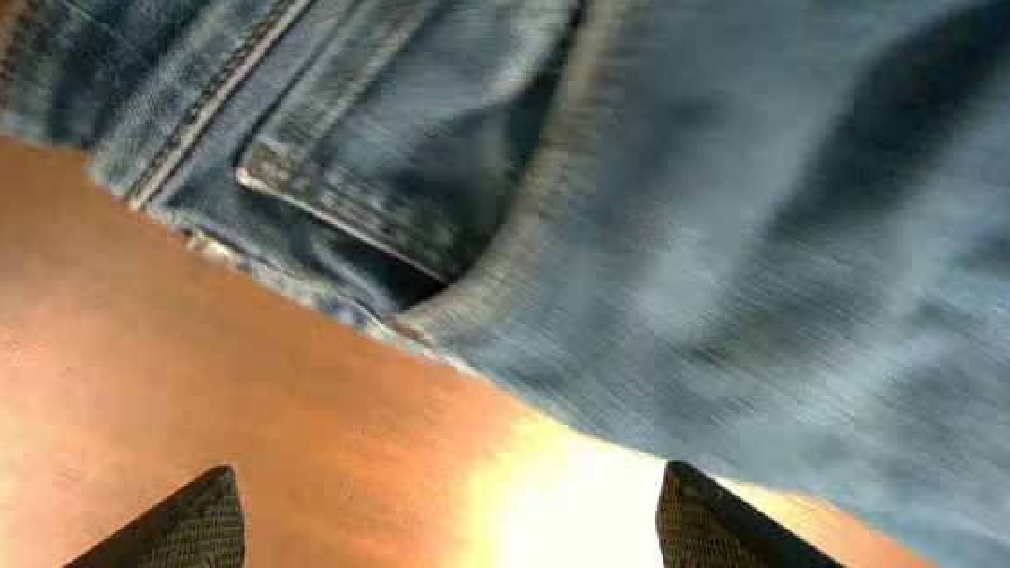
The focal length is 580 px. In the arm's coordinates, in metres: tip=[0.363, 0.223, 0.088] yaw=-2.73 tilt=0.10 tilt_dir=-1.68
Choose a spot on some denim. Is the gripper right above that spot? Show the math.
Denim: at (634, 181)
Spot straight below the gripper: (439, 299)
Offset right in the image ≈ 0.058 m
Offset up in the image ≈ 0.035 m
Image right, in the arm's axes = (cos(yaw), sin(yaw)) = (cos(-2.73), sin(-2.73)) = (-0.916, -0.400)
Image up, in the arm's axes = (-sin(yaw), cos(yaw)) = (0.400, -0.916)
Move = offset right × image right + offset up × image up = 0.058 × (-0.916, -0.400) + 0.035 × (0.400, -0.916) = (-0.039, -0.055) m
New position = tip + move = (0.363, 0.223) + (-0.039, -0.055) = (0.324, 0.168) m
Distance to move = √((-0.039)² + (-0.055)²) = 0.067 m
Lined up (within 0.02 m)? 0.067 ≥ 0.02, so no
